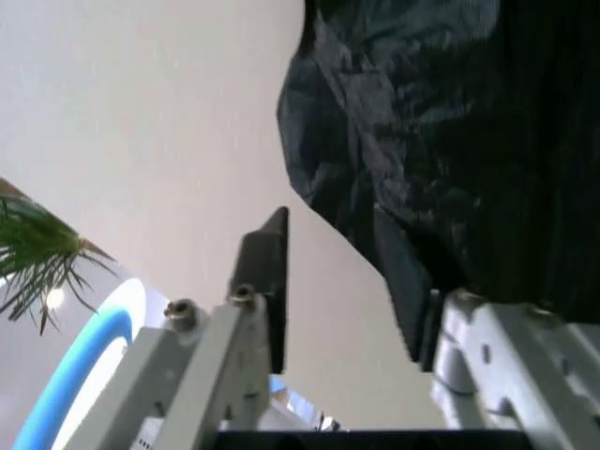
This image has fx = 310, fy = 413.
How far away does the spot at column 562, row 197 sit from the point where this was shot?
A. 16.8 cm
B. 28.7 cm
A
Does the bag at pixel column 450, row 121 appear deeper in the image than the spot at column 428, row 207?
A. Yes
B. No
B
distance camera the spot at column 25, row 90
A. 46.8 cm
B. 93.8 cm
A
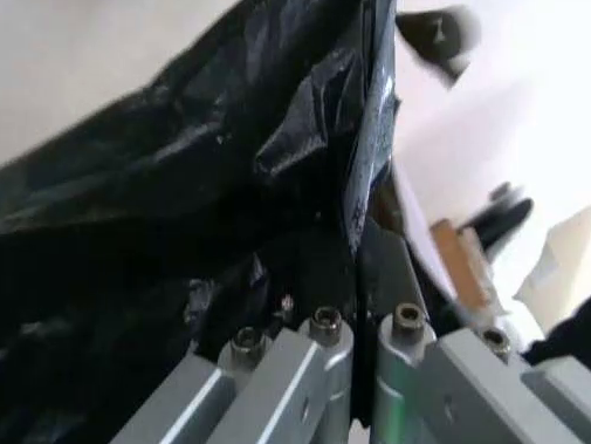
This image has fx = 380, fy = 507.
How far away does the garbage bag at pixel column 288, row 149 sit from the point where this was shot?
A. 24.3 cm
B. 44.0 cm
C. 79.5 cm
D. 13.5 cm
D
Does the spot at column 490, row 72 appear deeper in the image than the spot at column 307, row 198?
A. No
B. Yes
B
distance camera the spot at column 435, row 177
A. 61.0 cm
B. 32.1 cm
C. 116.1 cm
C
